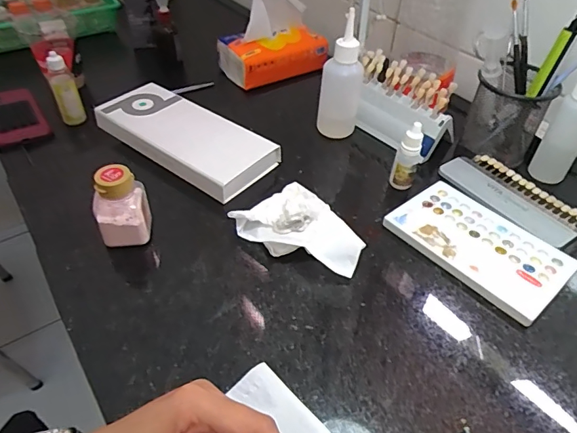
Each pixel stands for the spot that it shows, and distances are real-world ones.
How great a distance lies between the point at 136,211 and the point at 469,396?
1.008 feet

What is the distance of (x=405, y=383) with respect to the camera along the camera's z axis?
0.326 meters

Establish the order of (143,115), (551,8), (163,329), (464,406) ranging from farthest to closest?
(551,8)
(143,115)
(163,329)
(464,406)

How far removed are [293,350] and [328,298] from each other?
5.9 centimetres

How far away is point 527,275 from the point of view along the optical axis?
0.394 meters

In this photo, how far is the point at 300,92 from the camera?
2.161 ft

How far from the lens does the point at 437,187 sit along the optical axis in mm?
478

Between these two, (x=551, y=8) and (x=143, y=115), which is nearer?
(x=143, y=115)

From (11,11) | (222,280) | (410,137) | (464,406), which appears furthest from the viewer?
(11,11)

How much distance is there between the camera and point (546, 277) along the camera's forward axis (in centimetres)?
39.3

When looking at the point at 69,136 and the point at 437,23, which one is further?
the point at 69,136

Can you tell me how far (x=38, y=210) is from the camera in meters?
0.436

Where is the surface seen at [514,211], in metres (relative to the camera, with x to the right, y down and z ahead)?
(0.235, -0.005, 0.464)

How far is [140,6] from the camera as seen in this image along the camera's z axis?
33.20 inches

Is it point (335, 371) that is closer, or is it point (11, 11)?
point (335, 371)

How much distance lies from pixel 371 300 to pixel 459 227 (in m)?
0.128

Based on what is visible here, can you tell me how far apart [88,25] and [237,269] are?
2.586 ft

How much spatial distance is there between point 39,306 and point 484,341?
144.1cm

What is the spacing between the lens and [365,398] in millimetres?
315

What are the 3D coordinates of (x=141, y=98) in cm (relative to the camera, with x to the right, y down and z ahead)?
(-18.6, -15.0, 56.0)

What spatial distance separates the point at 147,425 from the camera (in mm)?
236

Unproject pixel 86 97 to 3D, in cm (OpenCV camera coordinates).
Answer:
(-37.8, -22.3, 82.8)

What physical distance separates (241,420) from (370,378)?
5.10 inches
